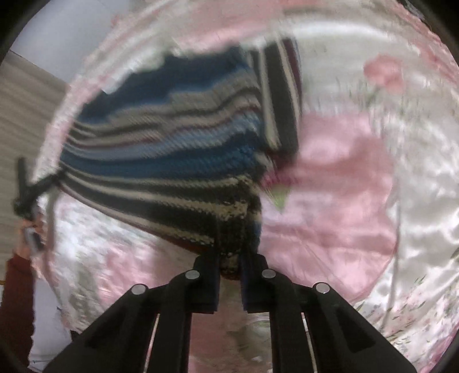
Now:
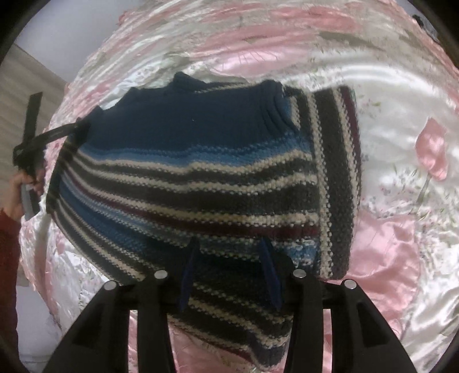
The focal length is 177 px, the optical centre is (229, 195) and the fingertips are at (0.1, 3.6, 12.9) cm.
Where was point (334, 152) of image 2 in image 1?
[277, 81]
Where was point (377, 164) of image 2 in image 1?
[327, 83]
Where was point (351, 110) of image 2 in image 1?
[291, 52]
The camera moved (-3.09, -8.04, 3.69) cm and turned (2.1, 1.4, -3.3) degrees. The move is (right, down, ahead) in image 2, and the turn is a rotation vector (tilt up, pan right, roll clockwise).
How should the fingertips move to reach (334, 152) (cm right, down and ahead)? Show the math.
Same point in image 1: (277, 81)
Lens distortion: too large to triangulate
Depth ≈ 12.0 cm
Right of the camera ≈ 8.4 cm
Down from the camera ≈ -3.4 cm
Offset = (right, down, depth) − fingertips = (8.4, -3.4, 12.0) − (0.1, 3.6, 12.9) = (8.3, -7.0, -0.9) cm
If I closed now, would that point be between the fingertips? no
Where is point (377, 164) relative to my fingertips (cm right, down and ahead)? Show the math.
Same point in image 1: (327, 83)
Lens distortion: too large to triangulate
Depth ≈ 11.6 cm
Right of the camera ≈ 13.4 cm
Down from the camera ≈ -2.8 cm
Offset = (right, down, depth) − fingertips = (13.4, -2.8, 11.6) − (0.1, 3.6, 12.9) = (13.3, -6.4, -1.3) cm
If I closed now, would that point be between the fingertips? no
